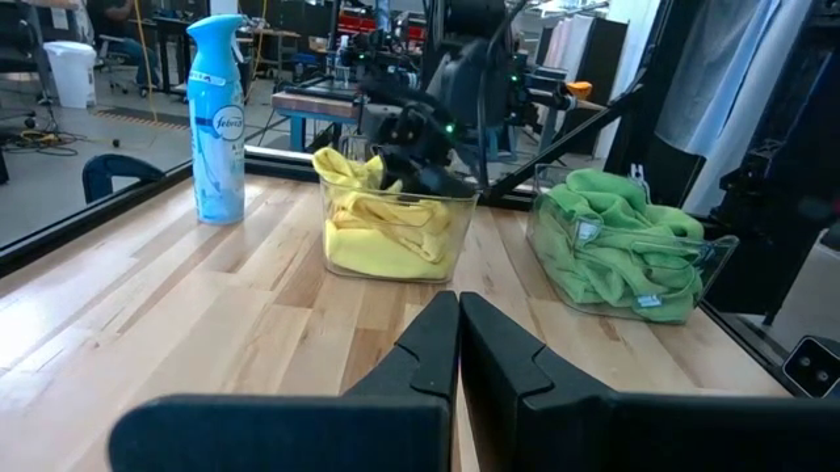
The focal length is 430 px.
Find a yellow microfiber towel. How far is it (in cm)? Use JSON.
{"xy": [386, 234], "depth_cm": 43.8}
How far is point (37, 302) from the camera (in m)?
0.355
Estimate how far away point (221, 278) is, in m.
0.429
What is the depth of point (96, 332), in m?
0.333
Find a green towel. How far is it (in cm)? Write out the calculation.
Position in the image: (620, 266)
Edges: (534, 225), (692, 261)
Size in pixels = √((692 - 534)² + (261 - 225)²) = 162 px
Real size ≈ 18.7 cm
Distance from the camera = focal length · real size / size in pixels = 430 · 18.7 / 162 = 49.6 cm
